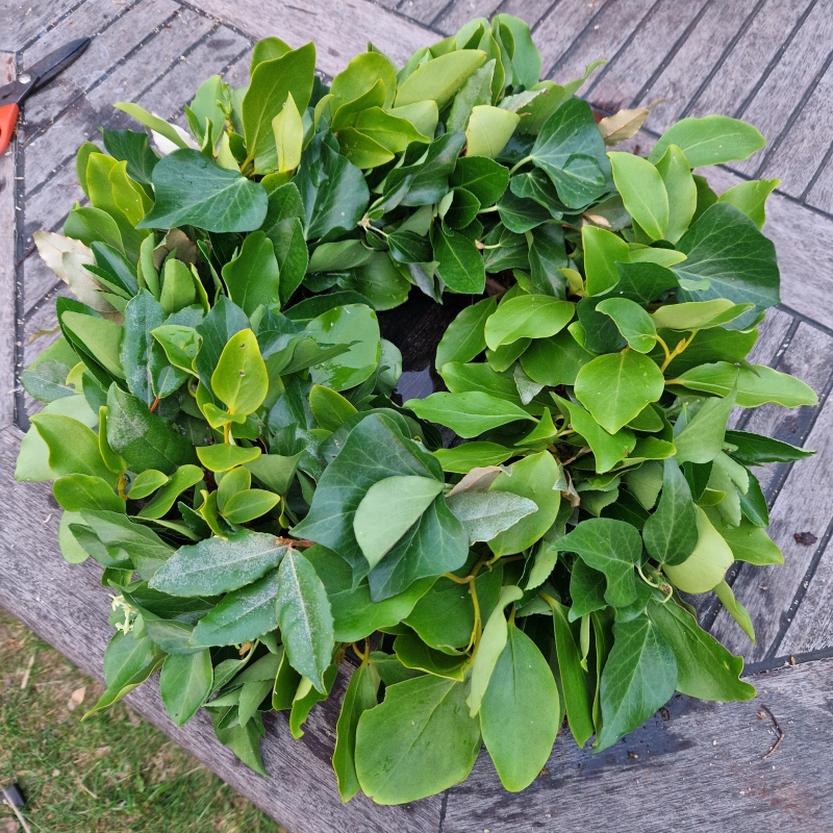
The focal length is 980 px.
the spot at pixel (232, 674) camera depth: 528 millimetres
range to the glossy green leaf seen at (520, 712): 503 millimetres
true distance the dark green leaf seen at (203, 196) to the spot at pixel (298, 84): 79 millimetres
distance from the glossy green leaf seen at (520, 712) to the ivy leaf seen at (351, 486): 148 millimetres
